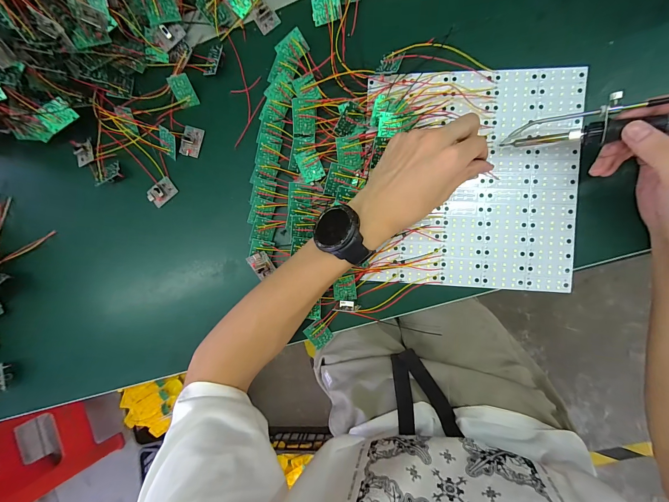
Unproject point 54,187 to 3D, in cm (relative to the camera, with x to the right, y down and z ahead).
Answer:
(-39.3, -8.9, 40.5)

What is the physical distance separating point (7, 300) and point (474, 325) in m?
0.696

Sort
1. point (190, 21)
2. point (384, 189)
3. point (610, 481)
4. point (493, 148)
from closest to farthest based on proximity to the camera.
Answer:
1. point (384, 189)
2. point (493, 148)
3. point (190, 21)
4. point (610, 481)

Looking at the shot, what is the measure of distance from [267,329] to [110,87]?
367 millimetres

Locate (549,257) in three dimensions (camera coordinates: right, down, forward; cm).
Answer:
(23.5, 0.7, 31.5)

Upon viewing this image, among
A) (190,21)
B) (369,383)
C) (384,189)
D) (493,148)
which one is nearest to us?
(384,189)

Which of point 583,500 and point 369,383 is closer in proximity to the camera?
point 583,500

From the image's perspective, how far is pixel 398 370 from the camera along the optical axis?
447 millimetres

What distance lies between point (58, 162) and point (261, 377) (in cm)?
94.4

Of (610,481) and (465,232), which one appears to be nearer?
(465,232)

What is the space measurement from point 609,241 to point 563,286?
67 mm

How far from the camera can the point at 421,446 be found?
1.155 feet

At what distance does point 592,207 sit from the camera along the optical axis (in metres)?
0.306

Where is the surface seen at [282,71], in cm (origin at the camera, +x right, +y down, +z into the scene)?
(-6.1, -21.0, 33.8)

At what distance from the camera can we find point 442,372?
1.456 feet

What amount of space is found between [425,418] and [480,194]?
1.068ft

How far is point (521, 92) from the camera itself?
12.37 inches

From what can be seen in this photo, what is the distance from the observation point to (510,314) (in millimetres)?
1015

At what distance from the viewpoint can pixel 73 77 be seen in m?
0.352

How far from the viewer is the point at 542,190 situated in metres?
0.316

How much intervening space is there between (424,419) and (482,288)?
9.00 inches

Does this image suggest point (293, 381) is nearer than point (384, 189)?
No

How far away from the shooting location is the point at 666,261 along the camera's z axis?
282mm
